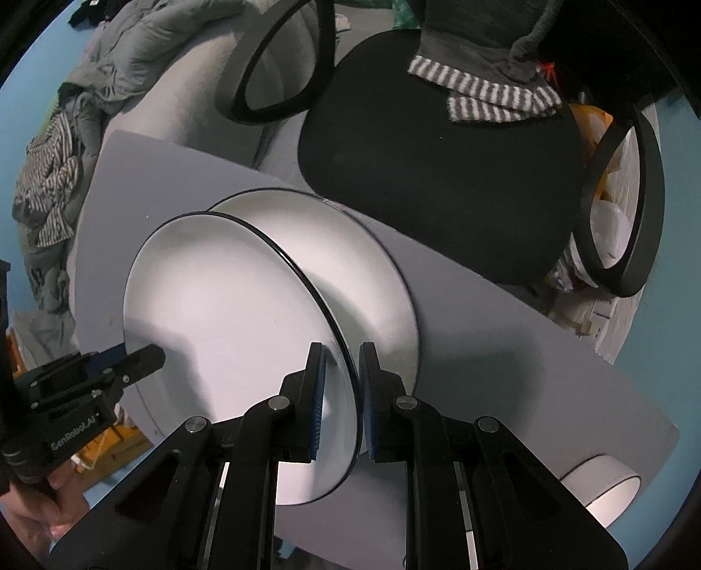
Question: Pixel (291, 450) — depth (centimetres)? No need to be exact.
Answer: The depth is 6 centimetres.

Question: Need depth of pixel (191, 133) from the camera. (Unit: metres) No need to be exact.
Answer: It's roughly 0.55 metres from the lens.

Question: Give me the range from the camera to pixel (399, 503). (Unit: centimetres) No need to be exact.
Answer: The depth is 18 centimetres.

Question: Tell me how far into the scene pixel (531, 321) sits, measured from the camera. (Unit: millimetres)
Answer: Somewhere near 138 millimetres.

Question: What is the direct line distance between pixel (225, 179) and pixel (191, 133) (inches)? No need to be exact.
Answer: Looks like 23 inches.

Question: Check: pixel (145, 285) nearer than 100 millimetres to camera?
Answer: no

